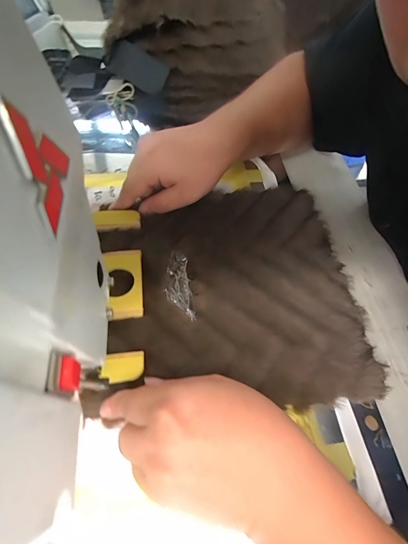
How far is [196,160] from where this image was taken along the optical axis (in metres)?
0.292

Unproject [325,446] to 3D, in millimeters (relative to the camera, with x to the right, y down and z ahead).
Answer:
(101, 144, 234)

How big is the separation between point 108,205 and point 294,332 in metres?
0.254

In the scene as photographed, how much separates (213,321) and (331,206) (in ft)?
0.874

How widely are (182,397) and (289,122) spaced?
1.146 feet

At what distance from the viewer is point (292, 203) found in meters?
0.351

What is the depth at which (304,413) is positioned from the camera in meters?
0.243

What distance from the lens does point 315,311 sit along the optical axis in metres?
0.279

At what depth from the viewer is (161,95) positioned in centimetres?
47.8

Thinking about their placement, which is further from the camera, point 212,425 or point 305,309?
point 305,309

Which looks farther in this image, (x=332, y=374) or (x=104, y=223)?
(x=104, y=223)

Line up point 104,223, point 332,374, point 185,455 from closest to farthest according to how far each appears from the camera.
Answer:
point 185,455 < point 332,374 < point 104,223

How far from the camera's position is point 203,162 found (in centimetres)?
29.6

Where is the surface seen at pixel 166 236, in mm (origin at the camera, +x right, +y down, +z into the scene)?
(-41, -39, 311)

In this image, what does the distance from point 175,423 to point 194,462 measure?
0.080ft

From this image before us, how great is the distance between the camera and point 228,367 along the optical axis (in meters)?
0.249

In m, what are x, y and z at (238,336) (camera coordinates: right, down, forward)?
(0.032, 0.060, 0.264)

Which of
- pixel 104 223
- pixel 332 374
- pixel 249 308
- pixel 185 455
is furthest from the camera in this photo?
pixel 104 223

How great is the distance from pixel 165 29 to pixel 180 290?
1.326 feet

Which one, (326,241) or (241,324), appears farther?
(326,241)

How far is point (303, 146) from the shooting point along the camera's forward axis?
0.428 meters

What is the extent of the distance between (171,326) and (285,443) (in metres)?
0.129

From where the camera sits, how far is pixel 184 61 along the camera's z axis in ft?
1.506
